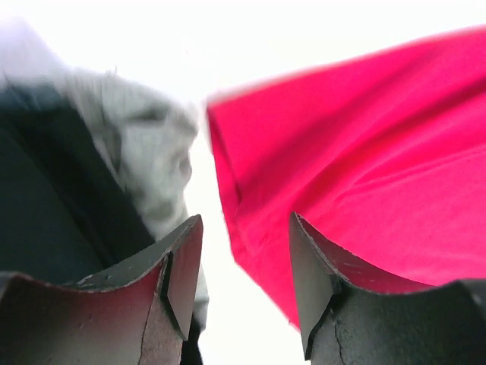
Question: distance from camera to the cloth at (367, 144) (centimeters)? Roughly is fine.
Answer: The camera is 23 cm from the cloth at (367, 144).

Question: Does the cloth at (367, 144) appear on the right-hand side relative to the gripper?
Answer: yes

